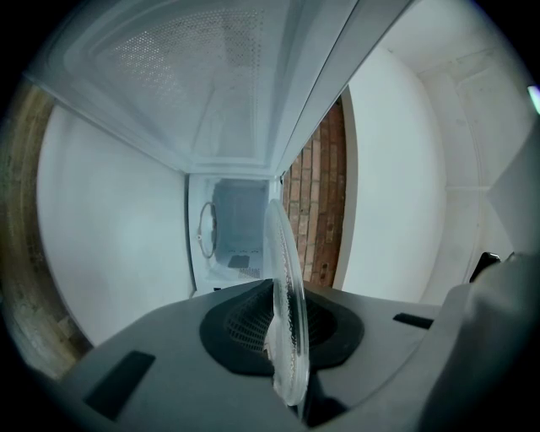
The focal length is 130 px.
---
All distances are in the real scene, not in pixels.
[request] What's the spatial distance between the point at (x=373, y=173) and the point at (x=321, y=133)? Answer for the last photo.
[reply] ~0.384 m
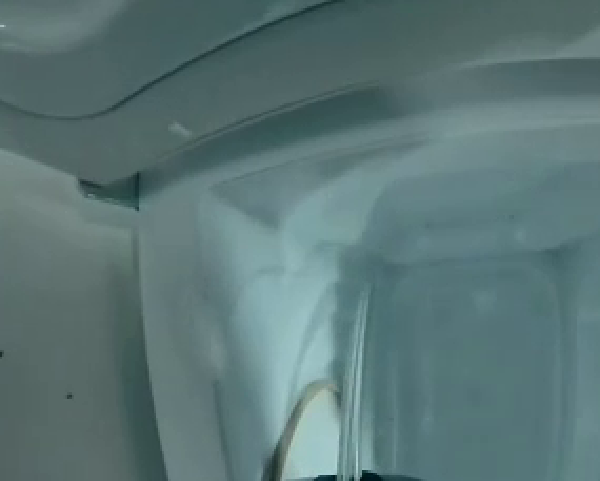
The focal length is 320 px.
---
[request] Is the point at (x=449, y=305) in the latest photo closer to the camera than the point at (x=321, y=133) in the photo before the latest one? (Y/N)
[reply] Y
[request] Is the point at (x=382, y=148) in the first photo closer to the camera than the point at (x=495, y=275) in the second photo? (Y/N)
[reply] N
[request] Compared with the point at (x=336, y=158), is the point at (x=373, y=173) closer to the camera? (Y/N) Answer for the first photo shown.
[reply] Y
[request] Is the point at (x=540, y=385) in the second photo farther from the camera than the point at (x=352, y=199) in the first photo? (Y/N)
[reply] N
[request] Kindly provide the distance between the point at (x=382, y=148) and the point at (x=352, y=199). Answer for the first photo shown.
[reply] ~0.423 m
